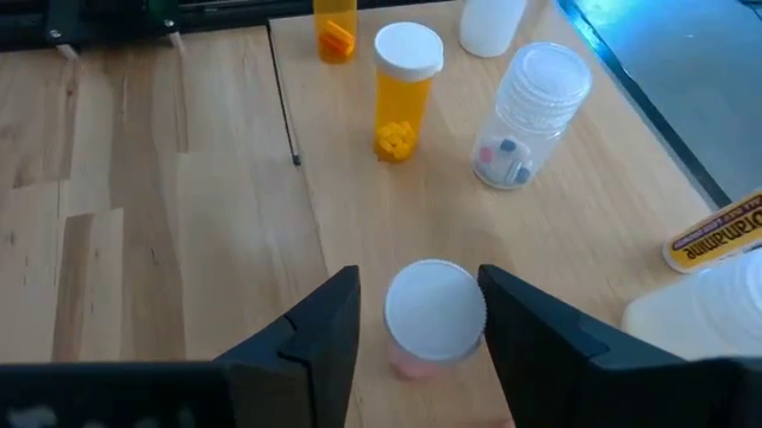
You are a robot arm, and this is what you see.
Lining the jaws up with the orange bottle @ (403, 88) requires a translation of 0.5cm left and 4.9cm up.
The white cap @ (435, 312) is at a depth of 9.4cm.
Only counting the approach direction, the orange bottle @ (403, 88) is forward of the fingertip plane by 6.2cm.
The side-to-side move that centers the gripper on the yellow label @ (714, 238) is 12.5cm right.
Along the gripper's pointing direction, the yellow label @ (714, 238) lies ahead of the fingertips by 4.9cm.
